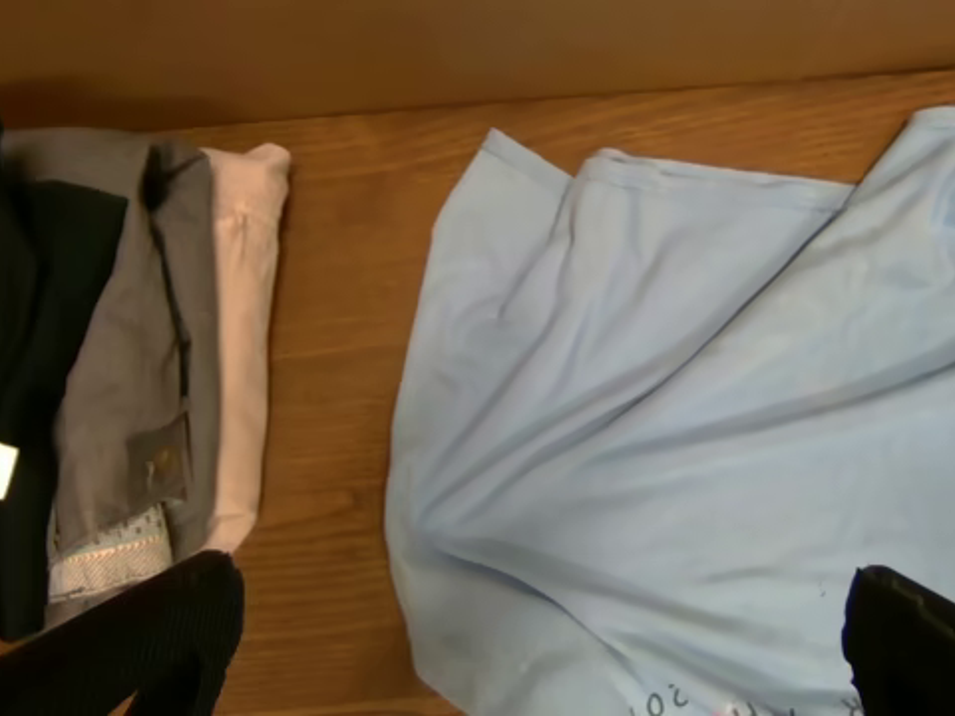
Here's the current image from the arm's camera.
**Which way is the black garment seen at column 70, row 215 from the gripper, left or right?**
left

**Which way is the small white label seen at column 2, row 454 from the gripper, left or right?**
left

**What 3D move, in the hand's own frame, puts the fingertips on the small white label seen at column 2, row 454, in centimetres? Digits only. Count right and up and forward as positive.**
[-23.8, -8.9, 16.2]

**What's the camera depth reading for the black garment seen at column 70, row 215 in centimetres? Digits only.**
29.6

